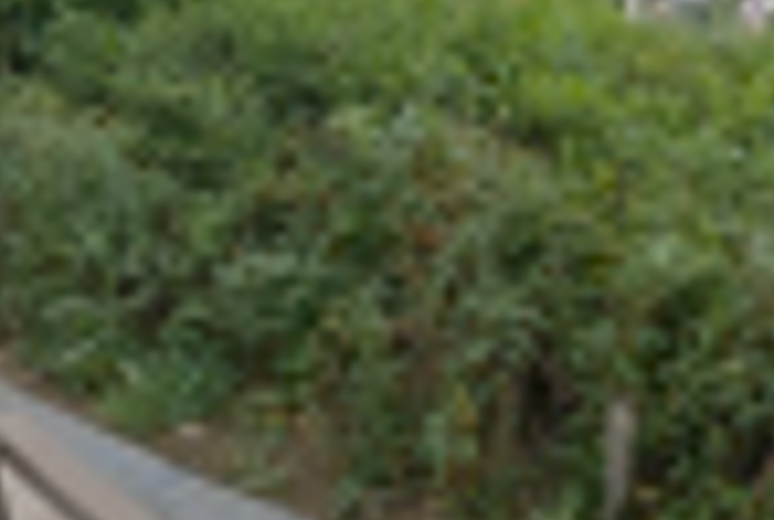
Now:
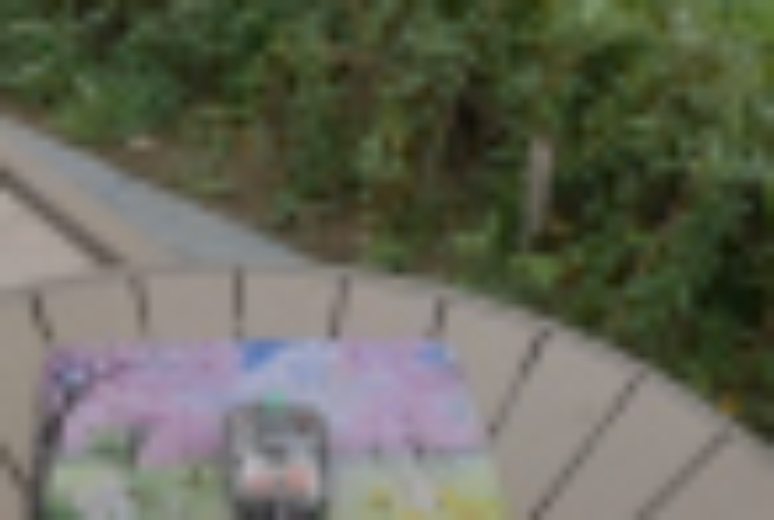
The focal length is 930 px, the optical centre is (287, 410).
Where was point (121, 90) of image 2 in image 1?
[168, 374]
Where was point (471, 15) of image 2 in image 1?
[534, 273]
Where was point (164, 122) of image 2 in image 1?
[215, 408]
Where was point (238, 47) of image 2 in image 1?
[290, 325]
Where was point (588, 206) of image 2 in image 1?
[674, 469]
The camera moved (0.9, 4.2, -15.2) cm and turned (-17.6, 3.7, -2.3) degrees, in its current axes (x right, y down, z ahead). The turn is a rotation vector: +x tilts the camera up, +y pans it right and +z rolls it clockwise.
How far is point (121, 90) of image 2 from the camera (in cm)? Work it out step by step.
Match in image 1: (168, 374)
Lens distortion: too large to triangulate
Depth by eye ≈ 227.4 cm
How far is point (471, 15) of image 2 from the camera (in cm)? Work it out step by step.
Match in image 1: (534, 273)
Lens distortion: too large to triangulate
Depth by eye ≈ 178.7 cm
